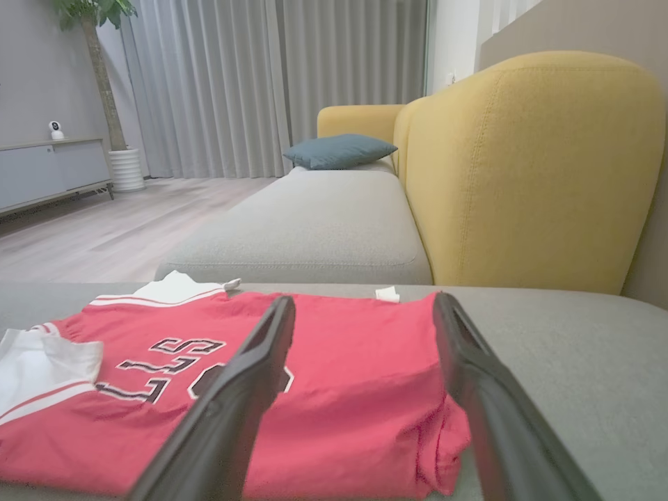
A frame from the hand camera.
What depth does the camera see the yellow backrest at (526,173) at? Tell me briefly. Depth: 19.1 inches.
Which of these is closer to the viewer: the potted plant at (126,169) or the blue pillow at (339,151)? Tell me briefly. Should be the blue pillow.
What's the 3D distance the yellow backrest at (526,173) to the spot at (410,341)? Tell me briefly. Just about 13.2 inches.
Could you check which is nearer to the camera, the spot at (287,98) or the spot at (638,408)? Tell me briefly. The spot at (638,408), I think.
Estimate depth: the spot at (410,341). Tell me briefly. Approximately 12.1 inches.
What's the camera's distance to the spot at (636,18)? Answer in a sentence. It's 21.9 inches away.
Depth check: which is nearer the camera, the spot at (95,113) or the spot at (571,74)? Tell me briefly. Should be the spot at (571,74).
